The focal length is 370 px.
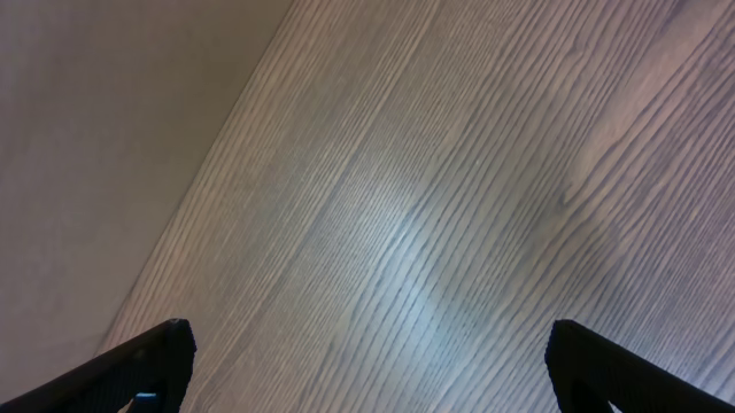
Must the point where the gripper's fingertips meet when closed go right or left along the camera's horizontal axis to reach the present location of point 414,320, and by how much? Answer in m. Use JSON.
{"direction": "right", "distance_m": 0.050}

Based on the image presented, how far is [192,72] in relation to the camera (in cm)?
38.2

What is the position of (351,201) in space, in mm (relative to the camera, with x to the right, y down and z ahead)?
(-13, -4, 404)

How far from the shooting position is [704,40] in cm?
33.4

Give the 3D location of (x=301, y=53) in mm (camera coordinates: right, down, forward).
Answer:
(-74, -179, 438)

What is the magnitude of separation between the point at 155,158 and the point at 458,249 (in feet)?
1.092

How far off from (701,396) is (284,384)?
1.340ft

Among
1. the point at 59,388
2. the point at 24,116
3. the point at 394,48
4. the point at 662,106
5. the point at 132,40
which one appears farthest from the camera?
the point at 394,48

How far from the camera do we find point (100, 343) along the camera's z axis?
0.470 metres

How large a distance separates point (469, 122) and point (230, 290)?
1.067 feet

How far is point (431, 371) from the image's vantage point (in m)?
0.366

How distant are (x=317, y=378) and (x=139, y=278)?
26.1cm

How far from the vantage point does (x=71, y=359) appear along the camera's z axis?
44.3 cm

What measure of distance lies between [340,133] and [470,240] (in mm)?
180

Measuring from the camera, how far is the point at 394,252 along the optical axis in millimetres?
387

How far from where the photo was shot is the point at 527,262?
0.353 m

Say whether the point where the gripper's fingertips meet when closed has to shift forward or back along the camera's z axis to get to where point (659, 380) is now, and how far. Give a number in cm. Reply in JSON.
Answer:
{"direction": "back", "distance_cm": 3.2}

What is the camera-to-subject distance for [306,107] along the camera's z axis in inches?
16.90

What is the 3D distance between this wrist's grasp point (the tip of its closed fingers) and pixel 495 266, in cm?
29.6

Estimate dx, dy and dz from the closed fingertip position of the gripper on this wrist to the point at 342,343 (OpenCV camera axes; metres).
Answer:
(-0.022, 0.111, 0.297)

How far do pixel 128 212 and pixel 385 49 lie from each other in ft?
1.094

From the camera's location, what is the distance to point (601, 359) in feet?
0.241

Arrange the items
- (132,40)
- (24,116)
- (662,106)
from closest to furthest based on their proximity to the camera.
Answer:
(24,116)
(132,40)
(662,106)

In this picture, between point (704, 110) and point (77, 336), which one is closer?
point (704, 110)

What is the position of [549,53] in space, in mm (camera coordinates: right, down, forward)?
(184, -151, 367)

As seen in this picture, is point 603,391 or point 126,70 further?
point 126,70

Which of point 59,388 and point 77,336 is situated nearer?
point 59,388
